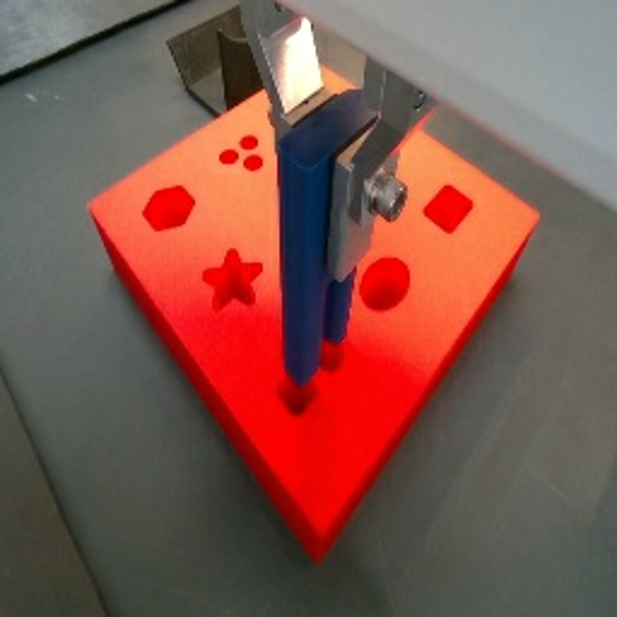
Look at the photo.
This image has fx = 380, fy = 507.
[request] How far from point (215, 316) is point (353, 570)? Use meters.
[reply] Best guess: 0.130 meters.
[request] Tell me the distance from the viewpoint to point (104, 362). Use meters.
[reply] 0.260 meters.
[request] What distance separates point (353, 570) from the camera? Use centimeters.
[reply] The camera is 20.4 centimeters from point (353, 570).
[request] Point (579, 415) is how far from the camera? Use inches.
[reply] Approximately 9.8 inches.
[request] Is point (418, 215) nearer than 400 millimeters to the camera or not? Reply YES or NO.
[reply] YES
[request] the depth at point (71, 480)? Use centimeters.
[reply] Its depth is about 22.3 centimeters.
